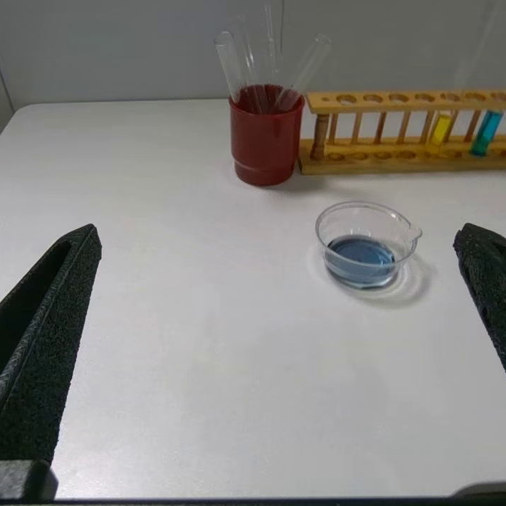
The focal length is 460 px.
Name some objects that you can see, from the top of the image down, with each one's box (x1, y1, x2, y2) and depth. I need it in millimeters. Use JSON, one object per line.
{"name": "red cup", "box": [229, 85, 305, 186], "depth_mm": 491}
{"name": "clear glass dish", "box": [315, 201, 423, 289], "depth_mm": 438}

